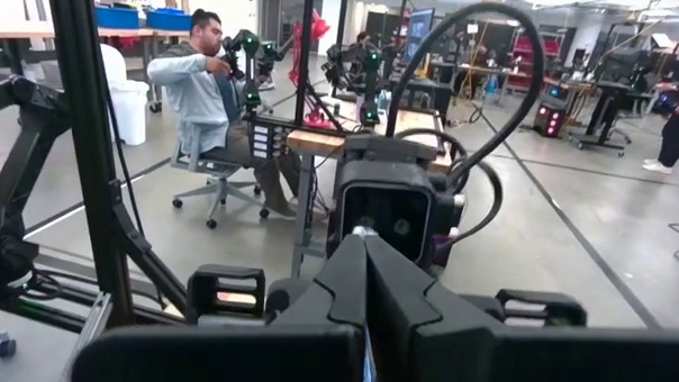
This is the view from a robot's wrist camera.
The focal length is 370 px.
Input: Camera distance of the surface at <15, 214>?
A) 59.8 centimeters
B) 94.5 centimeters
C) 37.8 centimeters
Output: A
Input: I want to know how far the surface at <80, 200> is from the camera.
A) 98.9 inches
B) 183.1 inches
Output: A
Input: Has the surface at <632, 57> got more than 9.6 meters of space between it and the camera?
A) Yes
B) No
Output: B
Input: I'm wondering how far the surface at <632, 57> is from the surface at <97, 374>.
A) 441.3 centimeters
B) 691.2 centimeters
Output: B
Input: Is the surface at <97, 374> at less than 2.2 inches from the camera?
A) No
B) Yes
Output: B
